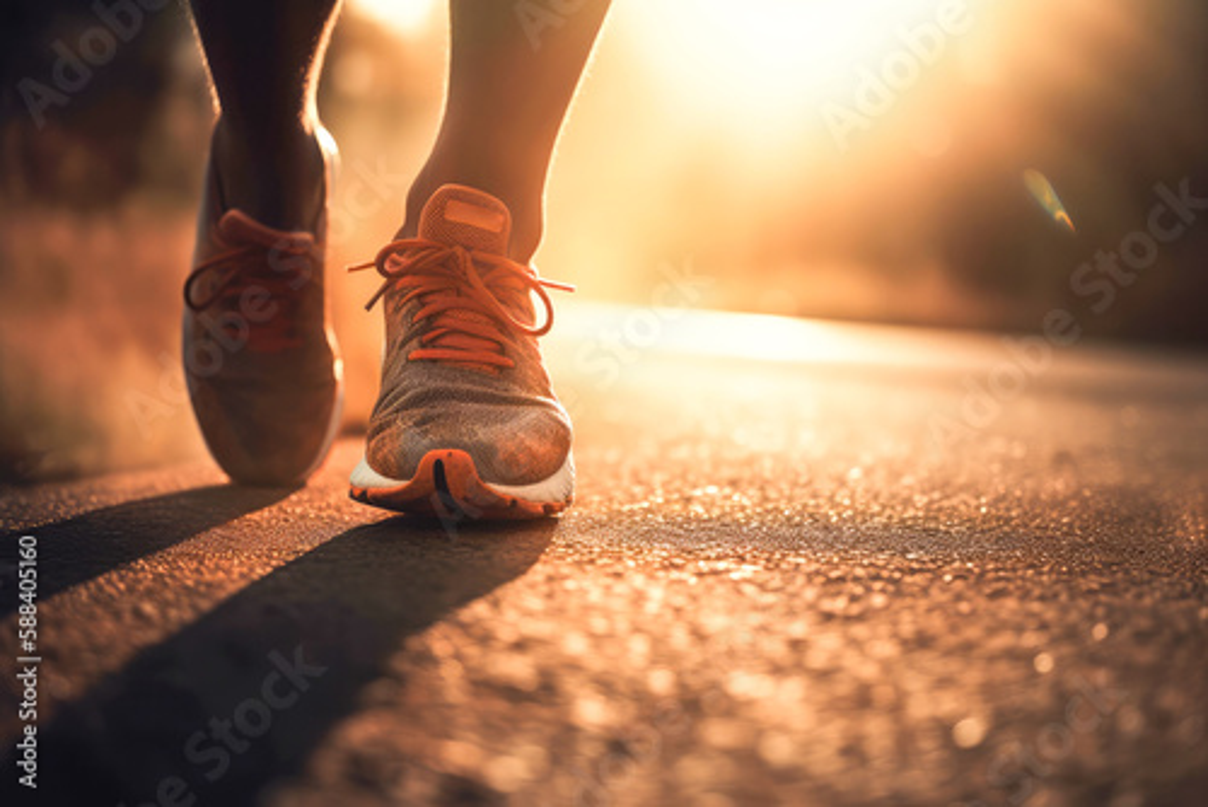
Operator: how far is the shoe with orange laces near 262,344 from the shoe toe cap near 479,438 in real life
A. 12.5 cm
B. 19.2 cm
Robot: B. 19.2 cm
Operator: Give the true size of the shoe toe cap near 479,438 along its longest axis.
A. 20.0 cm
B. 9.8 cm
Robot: B. 9.8 cm
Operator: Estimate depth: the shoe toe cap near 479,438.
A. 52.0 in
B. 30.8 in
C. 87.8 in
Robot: B. 30.8 in
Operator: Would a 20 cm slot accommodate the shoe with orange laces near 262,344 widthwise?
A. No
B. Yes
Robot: B. Yes
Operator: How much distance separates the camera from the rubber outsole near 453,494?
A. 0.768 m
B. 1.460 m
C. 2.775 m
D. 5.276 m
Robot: A. 0.768 m
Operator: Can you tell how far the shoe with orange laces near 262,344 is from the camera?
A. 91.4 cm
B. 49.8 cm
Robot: A. 91.4 cm
